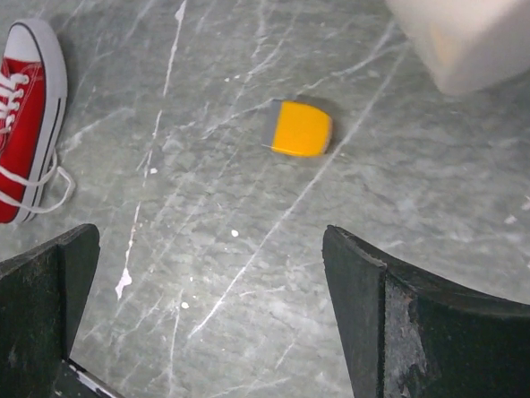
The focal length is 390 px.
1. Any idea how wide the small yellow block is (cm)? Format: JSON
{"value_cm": 5.4}
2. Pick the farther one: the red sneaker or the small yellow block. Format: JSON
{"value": "red sneaker"}
